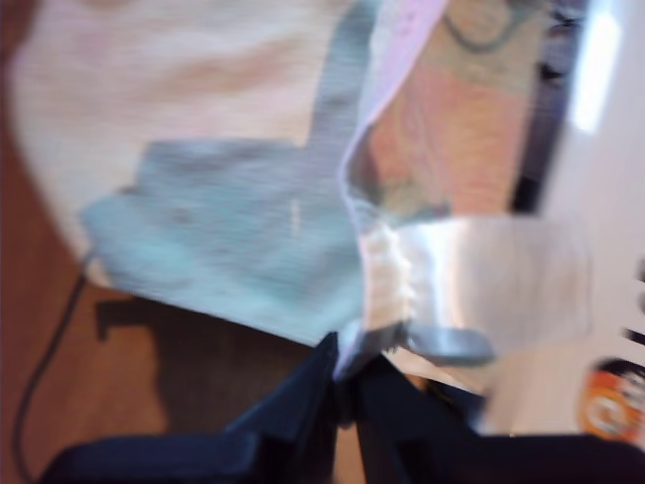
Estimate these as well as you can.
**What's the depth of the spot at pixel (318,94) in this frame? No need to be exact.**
approx. 27 cm

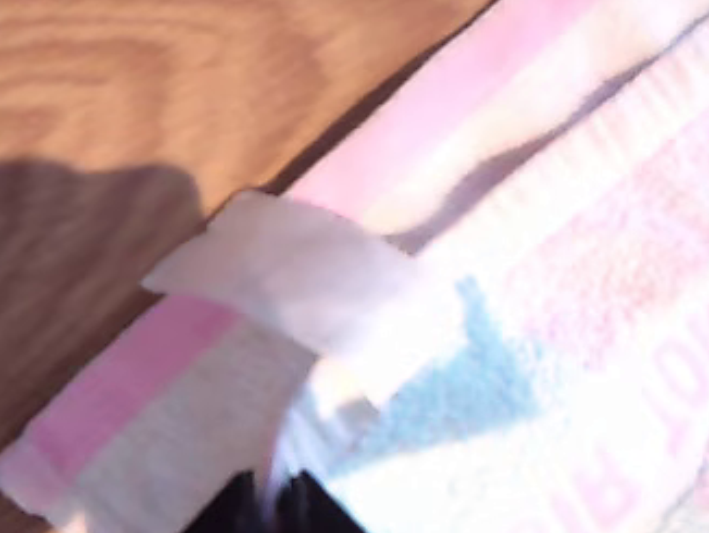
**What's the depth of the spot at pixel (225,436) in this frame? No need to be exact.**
approx. 15 cm

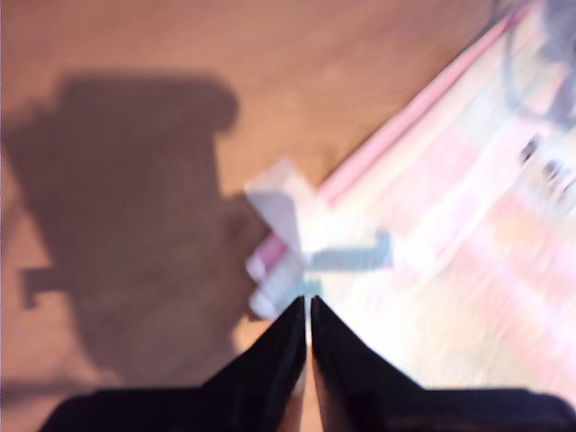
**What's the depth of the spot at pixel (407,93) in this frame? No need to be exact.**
approx. 24 cm

